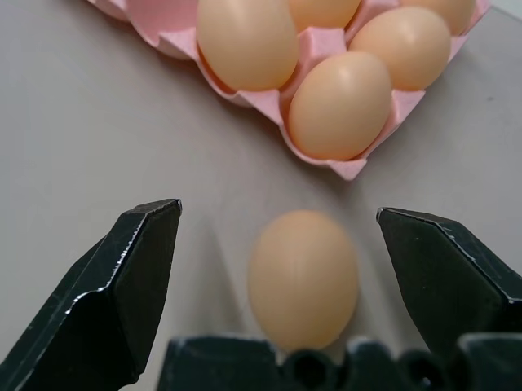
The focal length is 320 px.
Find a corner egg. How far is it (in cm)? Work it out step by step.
Pixel: (341, 102)
Edge pixels: (308, 156), (375, 56)
Apparent size = sqrt((375 - 308)^2 + (156 - 56)^2) = 120 px
Actual size: about 4.9 cm
Depth = focal length * actual size / apparent size = 320 * 4.9 / 120 = 13.1 cm
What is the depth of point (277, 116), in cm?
13.2
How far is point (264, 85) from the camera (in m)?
0.14
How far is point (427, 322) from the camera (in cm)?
7.6
